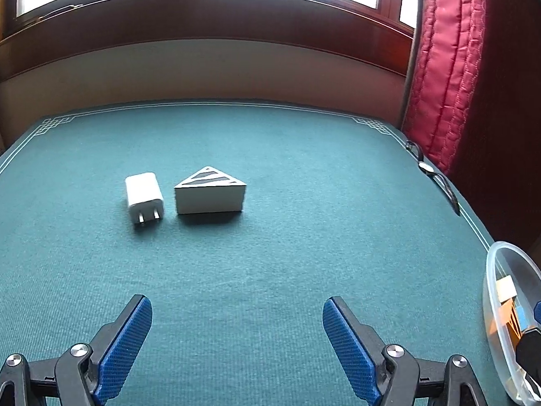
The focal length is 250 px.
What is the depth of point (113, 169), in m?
0.260
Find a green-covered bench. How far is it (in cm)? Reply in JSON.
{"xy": [235, 262], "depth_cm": 18.7}
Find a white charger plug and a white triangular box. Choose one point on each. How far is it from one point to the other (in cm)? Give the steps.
White charger plug: pixel (145, 199), depth ≈ 19.5 cm
White triangular box: pixel (210, 195), depth ≈ 20.6 cm
Offset in the image plane ≈ 5.3 cm
Depth offset = 20.6 - 19.5 = 1.1 cm
Straight-line distance = √(offset in the image plane² + depth offset²) = √(5.3² + 1.1²) = 5.4 cm
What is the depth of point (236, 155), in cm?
29.1
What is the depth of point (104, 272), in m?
0.170
